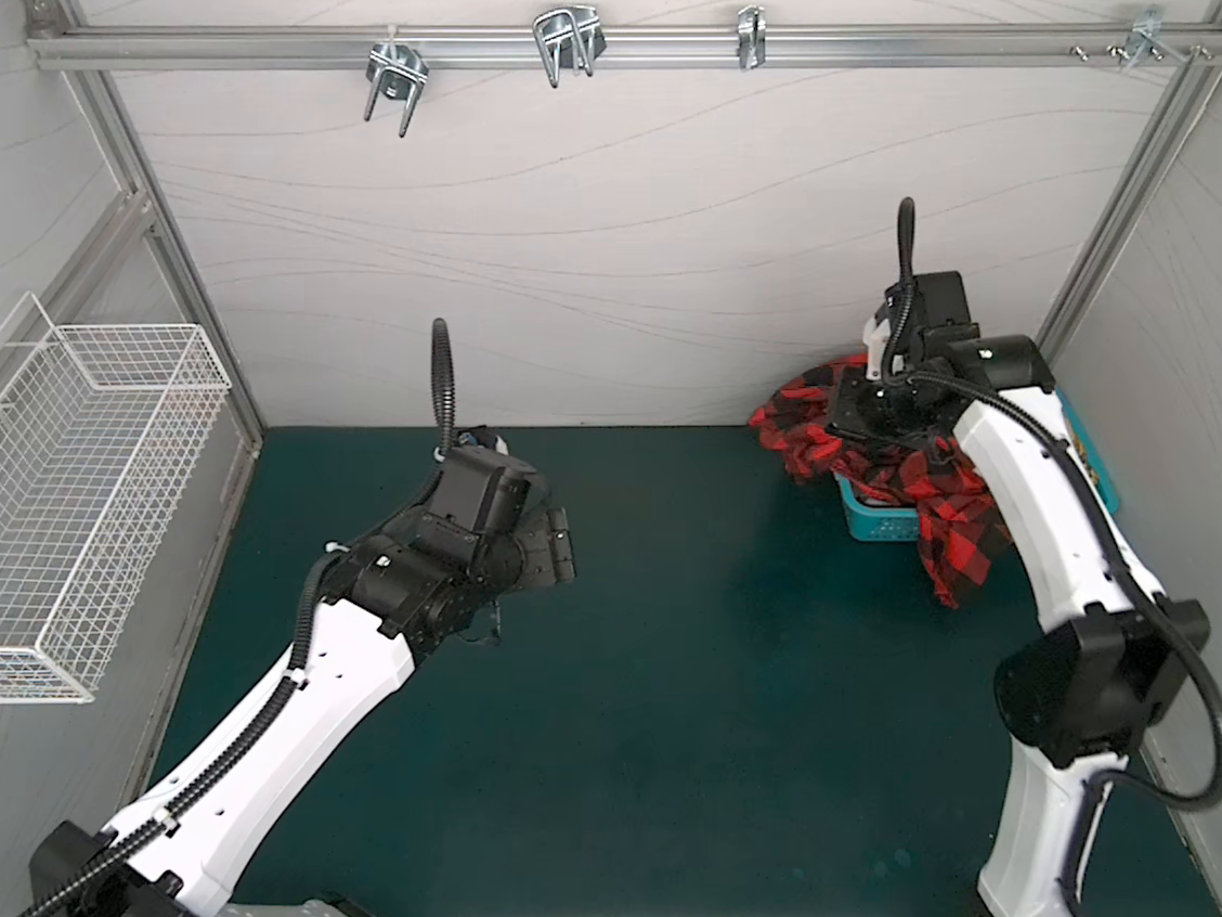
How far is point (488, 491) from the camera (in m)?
0.565
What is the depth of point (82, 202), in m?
0.870
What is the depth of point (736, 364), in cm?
122.8
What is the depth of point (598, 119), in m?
0.908
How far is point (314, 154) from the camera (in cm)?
93.4
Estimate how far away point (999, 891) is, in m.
0.656
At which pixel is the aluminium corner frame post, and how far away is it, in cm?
(43, 3), 78.5 cm
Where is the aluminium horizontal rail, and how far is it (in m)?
(51, 43), 0.788 m
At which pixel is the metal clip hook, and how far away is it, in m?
(752, 47), 0.806 m
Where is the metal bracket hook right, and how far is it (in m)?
(1149, 35), 0.787 m
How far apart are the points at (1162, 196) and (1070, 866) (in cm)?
79.7
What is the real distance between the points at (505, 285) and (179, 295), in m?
0.431
